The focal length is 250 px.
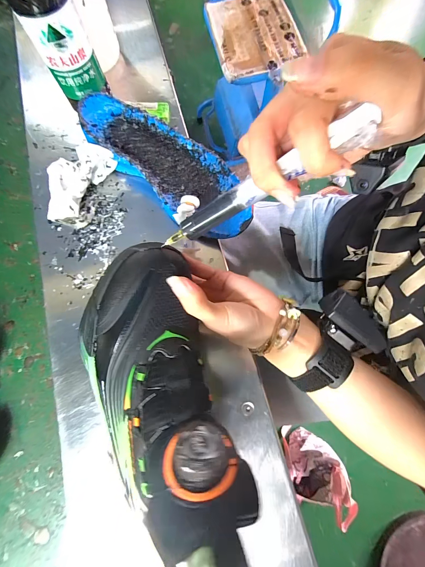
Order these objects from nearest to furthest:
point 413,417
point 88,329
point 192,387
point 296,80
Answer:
point 296,80 → point 192,387 → point 88,329 → point 413,417

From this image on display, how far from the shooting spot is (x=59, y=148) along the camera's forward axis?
369 millimetres

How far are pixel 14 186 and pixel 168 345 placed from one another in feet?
1.320

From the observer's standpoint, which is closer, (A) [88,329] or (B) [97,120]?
(A) [88,329]

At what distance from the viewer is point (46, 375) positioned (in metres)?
0.322

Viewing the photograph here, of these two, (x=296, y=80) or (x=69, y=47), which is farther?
(x=69, y=47)

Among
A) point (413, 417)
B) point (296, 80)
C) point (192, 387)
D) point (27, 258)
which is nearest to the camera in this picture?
point (296, 80)

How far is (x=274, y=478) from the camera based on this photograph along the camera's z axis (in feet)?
0.901

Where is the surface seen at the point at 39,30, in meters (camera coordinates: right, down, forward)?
(-0.185, -0.271, 0.266)

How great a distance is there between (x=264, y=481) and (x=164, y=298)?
9.33 inches

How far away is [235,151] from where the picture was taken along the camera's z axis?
1082 millimetres

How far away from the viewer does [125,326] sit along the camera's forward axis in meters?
0.191

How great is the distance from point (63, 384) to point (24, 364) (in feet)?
0.250

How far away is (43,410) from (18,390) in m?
0.044

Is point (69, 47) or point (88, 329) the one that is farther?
point (69, 47)

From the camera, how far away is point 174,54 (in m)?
1.408

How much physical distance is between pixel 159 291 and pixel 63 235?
223 mm

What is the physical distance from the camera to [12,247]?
367mm

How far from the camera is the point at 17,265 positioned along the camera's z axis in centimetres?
36.0

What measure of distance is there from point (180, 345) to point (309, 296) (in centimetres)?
30.4

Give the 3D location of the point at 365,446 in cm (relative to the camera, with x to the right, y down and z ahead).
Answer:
(14.8, 15.8, 24.1)

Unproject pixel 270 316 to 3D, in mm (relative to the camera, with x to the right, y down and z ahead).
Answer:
(55, 31, 234)

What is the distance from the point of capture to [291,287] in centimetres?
44.4
